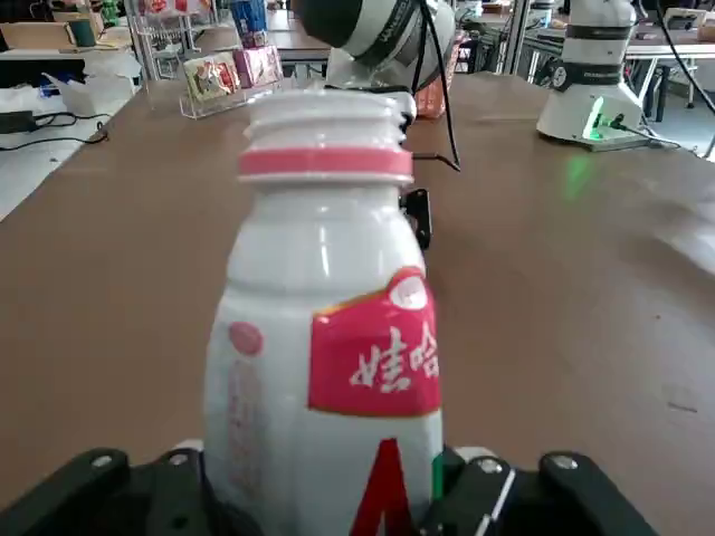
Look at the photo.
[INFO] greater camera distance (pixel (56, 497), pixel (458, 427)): Pixel (458, 427)
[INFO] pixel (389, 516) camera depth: 3.6 inches
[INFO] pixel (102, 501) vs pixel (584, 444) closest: Pixel (102, 501)
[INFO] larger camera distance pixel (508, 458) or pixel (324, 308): Pixel (508, 458)
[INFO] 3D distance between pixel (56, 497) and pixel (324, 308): 2.6 inches
